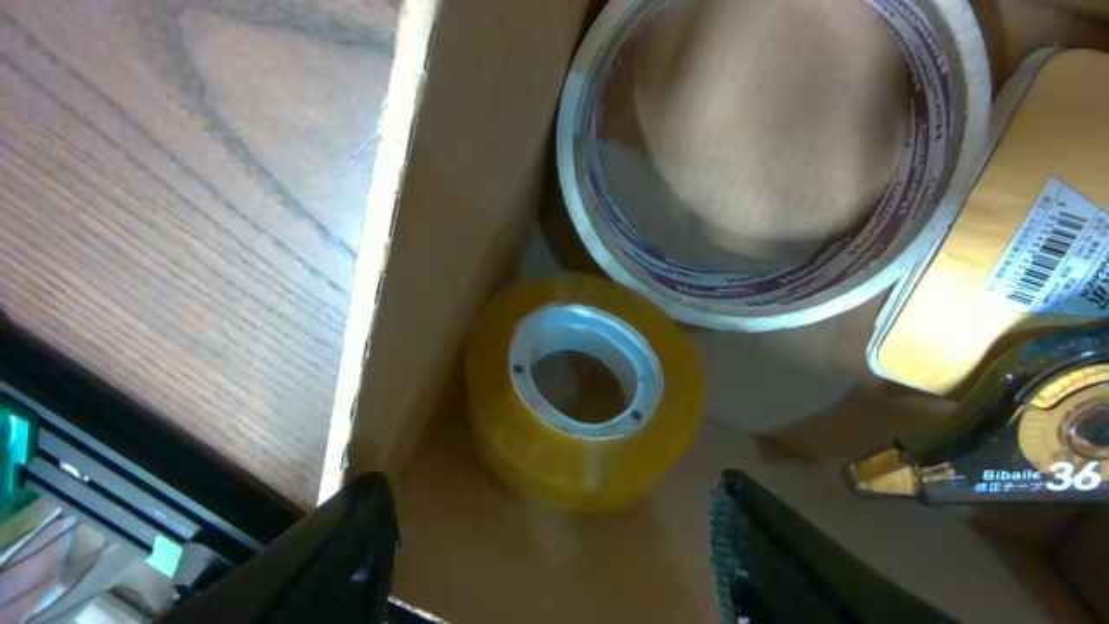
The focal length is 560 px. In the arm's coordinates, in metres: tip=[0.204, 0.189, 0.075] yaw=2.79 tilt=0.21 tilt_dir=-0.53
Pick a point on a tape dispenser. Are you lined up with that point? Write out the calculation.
Tape dispenser: at (1023, 375)
Where the gripper would land: (578, 417)
Offset right in the image ~ 0.096 m
Offset up in the image ~ 0.008 m
Image right, in the arm's axes = (cos(yaw), sin(yaw)) = (cos(2.79), sin(2.79)) = (-0.939, 0.344)
Image up, in the arm's axes = (-sin(yaw), cos(yaw)) = (-0.344, -0.939)
Move = offset right * image right + offset up * image up = 0.096 * (-0.939, 0.344) + 0.008 * (-0.344, -0.939) = (-0.093, 0.026) m
Target = tip + move = (0.204, 0.189) + (-0.093, 0.026) = (0.111, 0.215) m
Length of the move = sqrt((-0.093)**2 + 0.026**2) = 0.097 m
Lined up (within 0.02 m)? 0.097 >= 0.02, so no
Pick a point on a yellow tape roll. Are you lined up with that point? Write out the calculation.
Yellow tape roll: at (588, 390)
Where the gripper would land: (578, 417)
Offset right in the image ~ -0.002 m
Offset up in the image ~ -0.009 m, ignoring height (the point only appears above the landing spot because of the viewpoint)
Image right, in the arm's axes = (cos(yaw), sin(yaw)) = (cos(2.79), sin(2.79)) = (-0.939, 0.344)
Image up, in the arm's axes = (-sin(yaw), cos(yaw)) = (-0.344, -0.939)
Move = offset right * image right + offset up * image up = -0.002 * (-0.939, 0.344) + (-0.009) * (-0.344, -0.939) = (0.005, 0.008) m
Target = tip + move = (0.204, 0.189) + (0.005, 0.008) = (0.209, 0.197) m
Length of the move = sqrt(0.005**2 + 0.008**2) = 0.009 m
Lined up (within 0.02 m)? 0.009 < 0.02, so yes
